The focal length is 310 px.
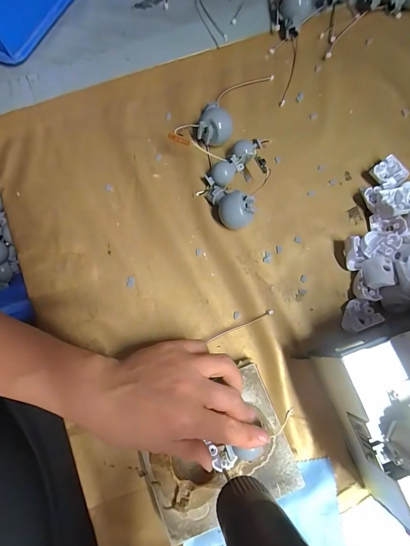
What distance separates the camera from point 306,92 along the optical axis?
1.233 ft

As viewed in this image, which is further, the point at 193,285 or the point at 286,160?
the point at 286,160

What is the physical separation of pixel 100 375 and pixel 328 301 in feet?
0.734

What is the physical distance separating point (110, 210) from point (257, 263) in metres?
0.166

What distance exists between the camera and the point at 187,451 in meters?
0.233

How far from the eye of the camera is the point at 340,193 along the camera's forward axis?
1.127ft

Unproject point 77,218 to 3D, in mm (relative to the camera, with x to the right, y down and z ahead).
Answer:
(-136, -58, 327)

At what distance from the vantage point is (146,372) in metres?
0.219

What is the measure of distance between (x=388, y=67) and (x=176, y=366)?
45.9cm

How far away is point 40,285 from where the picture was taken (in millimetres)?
313

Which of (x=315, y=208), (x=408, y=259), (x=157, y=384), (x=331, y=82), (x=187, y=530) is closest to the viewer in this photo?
(x=157, y=384)

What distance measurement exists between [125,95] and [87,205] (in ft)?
0.462

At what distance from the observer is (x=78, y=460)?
0.906ft

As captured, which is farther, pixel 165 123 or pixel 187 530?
pixel 165 123

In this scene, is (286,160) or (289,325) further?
(286,160)

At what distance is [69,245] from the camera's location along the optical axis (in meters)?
0.320

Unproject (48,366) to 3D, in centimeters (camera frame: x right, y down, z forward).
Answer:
(-11.3, 6.8, 22.2)

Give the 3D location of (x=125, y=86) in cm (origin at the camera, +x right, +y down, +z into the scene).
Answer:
(-9.4, -22.0, 36.2)

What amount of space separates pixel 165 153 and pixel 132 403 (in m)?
0.269

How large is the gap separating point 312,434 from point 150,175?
30.5cm

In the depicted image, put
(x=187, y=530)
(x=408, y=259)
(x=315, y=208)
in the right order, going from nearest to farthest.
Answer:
(x=187, y=530)
(x=408, y=259)
(x=315, y=208)

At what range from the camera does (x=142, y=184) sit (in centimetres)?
34.0

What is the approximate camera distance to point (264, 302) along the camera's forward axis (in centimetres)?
30.3
